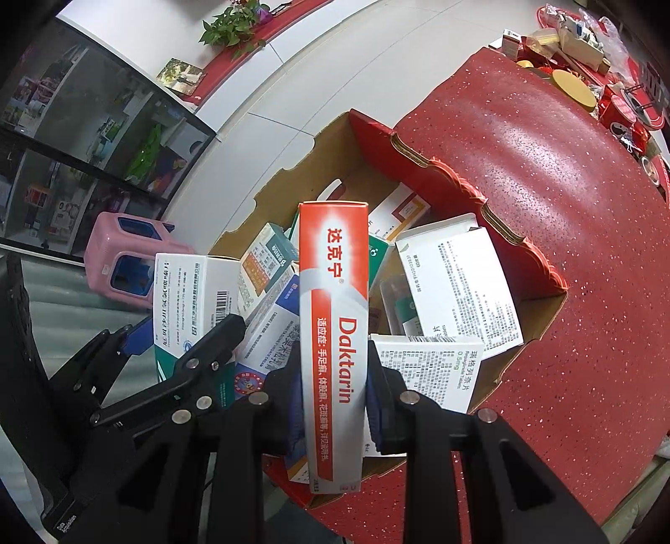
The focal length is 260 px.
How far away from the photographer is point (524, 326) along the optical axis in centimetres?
15.7

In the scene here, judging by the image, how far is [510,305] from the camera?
0.137 m

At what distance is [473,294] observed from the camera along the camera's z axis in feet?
0.478

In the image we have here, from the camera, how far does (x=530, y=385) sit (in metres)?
0.186

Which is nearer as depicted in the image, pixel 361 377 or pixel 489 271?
pixel 361 377

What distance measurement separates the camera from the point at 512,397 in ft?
0.623

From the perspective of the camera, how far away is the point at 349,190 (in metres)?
0.257

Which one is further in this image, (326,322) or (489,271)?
(489,271)

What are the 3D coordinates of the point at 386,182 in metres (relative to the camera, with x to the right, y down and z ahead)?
(0.053, -0.097, 0.239)

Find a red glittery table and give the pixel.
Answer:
[545,147]

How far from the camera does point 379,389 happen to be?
0.090m

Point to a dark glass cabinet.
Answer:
(84, 126)

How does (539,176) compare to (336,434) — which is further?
(539,176)

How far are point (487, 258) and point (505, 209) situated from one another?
0.388 ft

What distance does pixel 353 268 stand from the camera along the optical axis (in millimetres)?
97

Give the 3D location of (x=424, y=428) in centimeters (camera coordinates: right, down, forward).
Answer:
(2.7, 4.4, 6.4)

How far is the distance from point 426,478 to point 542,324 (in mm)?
148

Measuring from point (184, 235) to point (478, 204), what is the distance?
4.654 feet

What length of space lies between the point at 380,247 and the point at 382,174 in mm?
91
